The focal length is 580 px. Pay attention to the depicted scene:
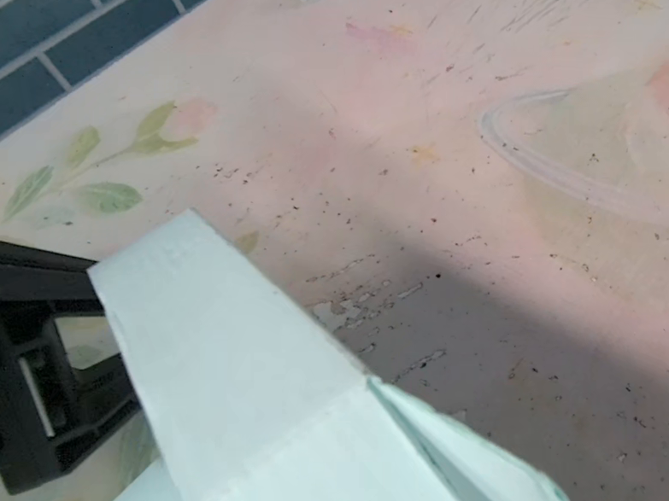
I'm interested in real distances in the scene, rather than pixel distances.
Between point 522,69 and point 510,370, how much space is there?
0.238 m

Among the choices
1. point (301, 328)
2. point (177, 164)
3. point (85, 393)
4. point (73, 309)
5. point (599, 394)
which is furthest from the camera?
point (177, 164)

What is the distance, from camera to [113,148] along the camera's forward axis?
1.696ft

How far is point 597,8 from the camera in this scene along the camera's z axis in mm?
447

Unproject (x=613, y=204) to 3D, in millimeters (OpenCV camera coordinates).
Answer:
(175, -29, 337)

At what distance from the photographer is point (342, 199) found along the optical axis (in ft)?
1.355

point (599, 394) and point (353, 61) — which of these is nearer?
point (599, 394)

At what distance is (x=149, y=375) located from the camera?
0.516ft

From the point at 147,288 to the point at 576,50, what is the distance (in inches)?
14.35

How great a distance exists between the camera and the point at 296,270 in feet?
1.283

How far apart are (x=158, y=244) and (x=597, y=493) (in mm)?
210

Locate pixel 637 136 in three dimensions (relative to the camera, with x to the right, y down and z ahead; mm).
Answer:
(204, -74, 361)

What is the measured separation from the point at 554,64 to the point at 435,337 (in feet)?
0.764

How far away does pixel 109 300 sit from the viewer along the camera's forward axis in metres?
0.201

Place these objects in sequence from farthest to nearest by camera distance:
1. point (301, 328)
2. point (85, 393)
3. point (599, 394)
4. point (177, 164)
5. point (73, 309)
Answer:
point (177, 164) → point (599, 394) → point (85, 393) → point (73, 309) → point (301, 328)

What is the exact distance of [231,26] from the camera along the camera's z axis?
0.570 m

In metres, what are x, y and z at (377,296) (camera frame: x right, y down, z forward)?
(0.029, 0.027, 0.358)

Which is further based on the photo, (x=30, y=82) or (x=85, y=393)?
(x=30, y=82)

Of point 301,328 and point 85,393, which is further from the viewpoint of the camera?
point 85,393

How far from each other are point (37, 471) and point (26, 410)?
21mm

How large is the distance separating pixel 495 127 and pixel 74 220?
30.0 cm

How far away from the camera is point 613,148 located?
0.363 m

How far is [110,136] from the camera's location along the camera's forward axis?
52.5 cm
